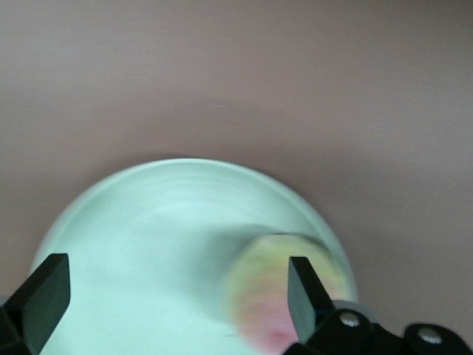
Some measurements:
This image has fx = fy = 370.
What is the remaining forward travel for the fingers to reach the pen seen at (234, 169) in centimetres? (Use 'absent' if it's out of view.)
absent
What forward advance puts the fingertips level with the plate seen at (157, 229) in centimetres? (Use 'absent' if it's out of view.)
11.0 cm from the fingertips.
